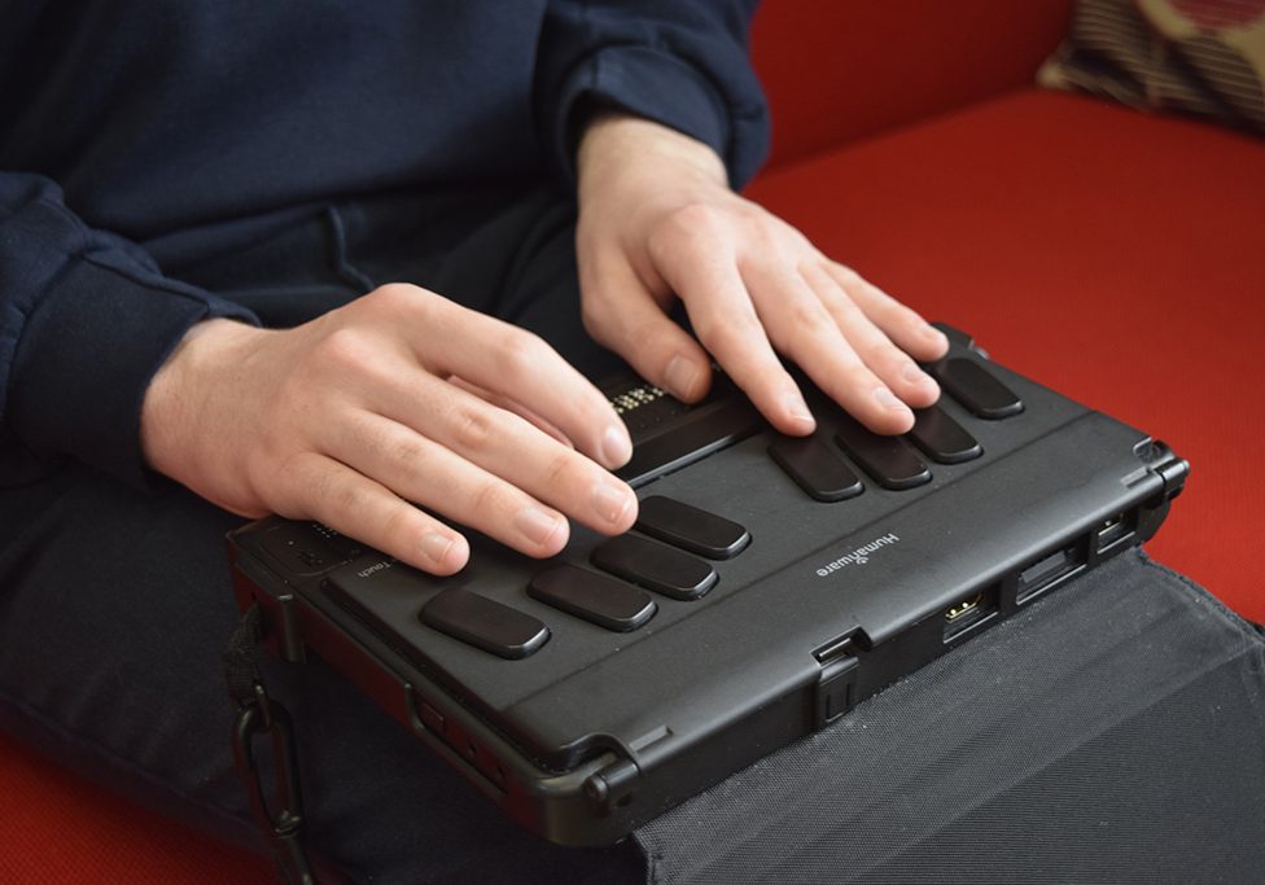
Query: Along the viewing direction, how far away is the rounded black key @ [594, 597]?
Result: Around 71.7 cm
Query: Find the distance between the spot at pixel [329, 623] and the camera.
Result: Around 72.8 cm
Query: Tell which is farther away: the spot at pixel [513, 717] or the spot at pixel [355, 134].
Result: The spot at pixel [355, 134]
